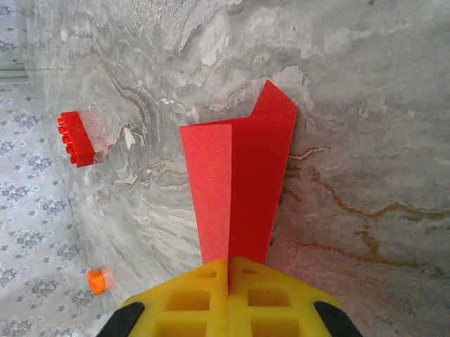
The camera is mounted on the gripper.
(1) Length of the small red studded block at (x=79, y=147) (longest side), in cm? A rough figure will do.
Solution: 7 cm.
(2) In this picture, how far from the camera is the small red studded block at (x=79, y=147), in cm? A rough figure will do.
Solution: 32 cm.
